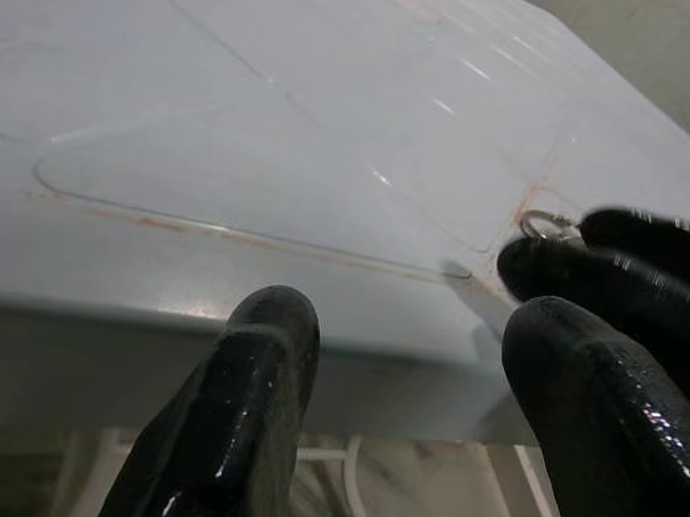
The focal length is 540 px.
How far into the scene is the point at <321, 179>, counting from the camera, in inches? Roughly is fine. Looks like 7 inches.
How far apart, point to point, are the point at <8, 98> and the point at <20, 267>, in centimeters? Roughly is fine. I'd say 6 centimeters.
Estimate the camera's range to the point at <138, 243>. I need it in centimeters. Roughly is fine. Close to 13 centimeters.
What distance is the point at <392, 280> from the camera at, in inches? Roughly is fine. About 6 inches from the camera.
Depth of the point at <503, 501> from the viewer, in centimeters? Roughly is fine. It's 103 centimeters away.
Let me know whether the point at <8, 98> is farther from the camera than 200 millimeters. No.
